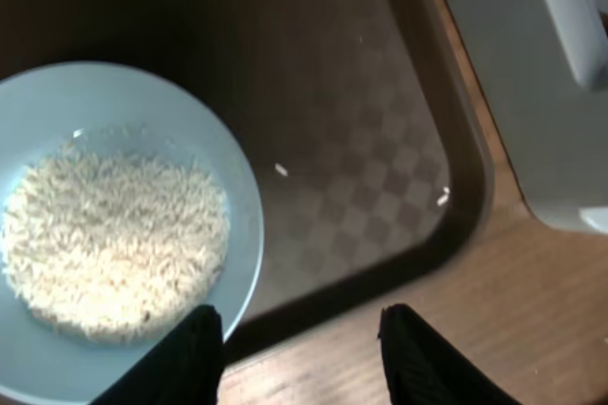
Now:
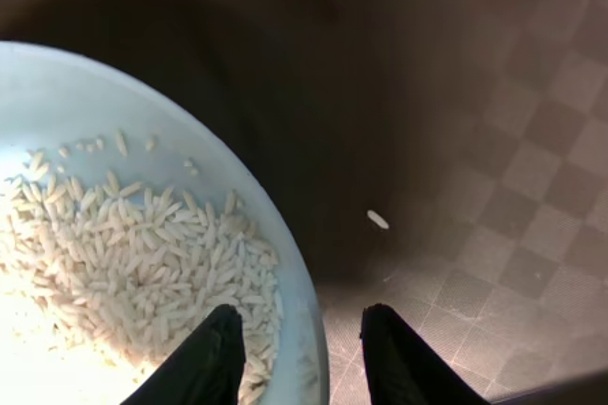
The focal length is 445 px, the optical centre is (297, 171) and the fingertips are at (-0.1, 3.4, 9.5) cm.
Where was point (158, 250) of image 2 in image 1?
[153, 193]
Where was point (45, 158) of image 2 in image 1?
[73, 142]
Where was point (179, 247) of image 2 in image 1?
[165, 191]
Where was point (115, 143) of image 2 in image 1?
[121, 131]
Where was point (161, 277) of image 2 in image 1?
[155, 208]
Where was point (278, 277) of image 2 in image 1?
[226, 207]
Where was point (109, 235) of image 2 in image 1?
[121, 185]
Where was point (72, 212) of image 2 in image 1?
[93, 173]
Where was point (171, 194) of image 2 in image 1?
[158, 160]
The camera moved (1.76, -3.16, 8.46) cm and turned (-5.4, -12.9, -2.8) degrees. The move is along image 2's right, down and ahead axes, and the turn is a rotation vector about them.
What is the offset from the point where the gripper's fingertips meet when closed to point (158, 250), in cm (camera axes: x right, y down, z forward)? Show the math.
In image 1: (153, 193)
Lens distortion: small
Without the rotation = (153, 193) rotated by (5.4, 12.9, 2.8) degrees = (258, 146)
Disparity in y = 146 − 250 = -104 px
Pixels from centre = 146 − 171 = -25 px
Depth = (focal length × move down − pixels from centre × move ahead) ÷ disparity = (445 × (-3.16) − (-25) × 8.46) ÷ (-104) = (-1406.2 − (-211.5)) ÷ (-104) = -1194.7 ÷ (-104) = 11.5 cm
Right of the camera = (x − centre x) × depth ÷ focal length = (158 − 297) × 11.5 ÷ 445 = -3.6 cm
Down from the camera = (y − centre y) × depth ÷ focal length = (250 − 171) × 11.5 ÷ 445 = 2.0 cm
From the fingertips = (right, down, depth) − fingertips = (-3.6, 2.0, 11.5) − (-0.1, 3.4, 9.5) = (-3.5, -1.4, 2.0) cm
Between the fingers? no
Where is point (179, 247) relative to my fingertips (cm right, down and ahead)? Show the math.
In image 1: (165, 191)
Lens distortion: small
Without the rotation = (165, 191) rotated by (5.4, 12.9, 2.8) degrees = (269, 145)
Disparity in y = 145 − 247 = -102 px
Pixels from centre = 145 − 171 = -26 px
Depth = (focal length × move down − pixels from centre × move ahead) ÷ disparity = (445 × (-3.16) − (-26) × 8.46) ÷ (-102) = (-1406.2 − (-219.96)) ÷ (-102) = -1186.24 ÷ (-102) = 11.6 cm
Right of the camera = (x − centre x) × depth ÷ focal length = (179 − 297) × 11.6 ÷ 445 = -3.1 cm
Down from the camera = (y − centre y) × depth ÷ focal length = (247 − 171) × 11.6 ÷ 445 = 2.0 cm
From the fingertips = (right, down, depth) − fingertips = (-3.1, 2.0, 11.6) − (-0.1, 3.4, 9.5) = (-3.0, -1.4, 2.1) cm
Between the fingers? no
